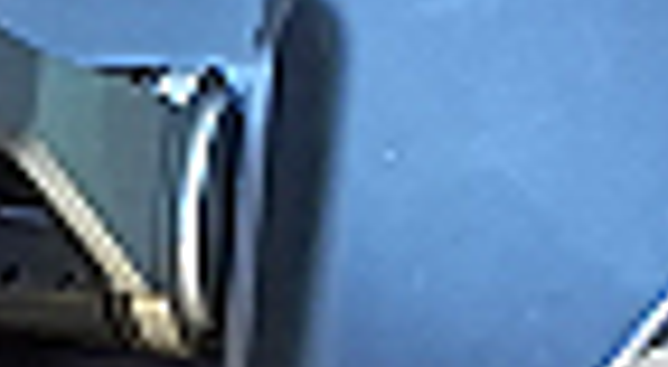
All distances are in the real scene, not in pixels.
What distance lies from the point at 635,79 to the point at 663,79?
0.011m

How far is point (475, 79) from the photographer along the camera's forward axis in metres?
0.398

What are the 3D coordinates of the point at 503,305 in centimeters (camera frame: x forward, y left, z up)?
(37.7, -7.0, -5.3)

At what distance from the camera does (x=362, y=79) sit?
40.0 cm

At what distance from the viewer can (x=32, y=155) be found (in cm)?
23.7

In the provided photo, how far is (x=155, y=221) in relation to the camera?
302mm

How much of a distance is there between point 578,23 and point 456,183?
0.285 feet

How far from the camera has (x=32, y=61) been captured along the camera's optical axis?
9.18 inches

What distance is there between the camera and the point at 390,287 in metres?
0.380

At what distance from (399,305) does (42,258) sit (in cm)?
17.0

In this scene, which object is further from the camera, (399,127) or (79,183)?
(399,127)

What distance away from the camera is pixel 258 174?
358 mm

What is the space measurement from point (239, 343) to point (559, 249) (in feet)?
0.461

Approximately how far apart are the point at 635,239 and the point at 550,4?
4.28 inches

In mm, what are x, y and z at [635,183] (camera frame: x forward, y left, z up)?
(386, -123, -2)

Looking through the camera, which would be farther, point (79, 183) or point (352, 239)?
point (352, 239)

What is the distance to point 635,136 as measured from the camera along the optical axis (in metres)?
0.391

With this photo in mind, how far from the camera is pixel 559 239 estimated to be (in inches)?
15.05

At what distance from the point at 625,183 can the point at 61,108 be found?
0.804 feet

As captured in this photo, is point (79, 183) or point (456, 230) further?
point (456, 230)

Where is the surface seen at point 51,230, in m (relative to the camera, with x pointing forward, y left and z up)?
(0.266, 0.092, -0.015)
